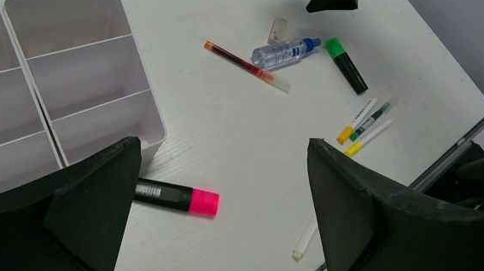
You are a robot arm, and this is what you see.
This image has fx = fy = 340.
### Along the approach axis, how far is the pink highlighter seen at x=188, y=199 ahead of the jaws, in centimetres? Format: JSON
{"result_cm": 7}

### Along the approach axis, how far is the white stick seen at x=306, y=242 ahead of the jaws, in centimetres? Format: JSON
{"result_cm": 5}

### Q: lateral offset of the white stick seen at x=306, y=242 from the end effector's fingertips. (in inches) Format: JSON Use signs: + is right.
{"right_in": 4}

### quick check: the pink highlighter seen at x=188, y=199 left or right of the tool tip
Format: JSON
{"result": "left"}

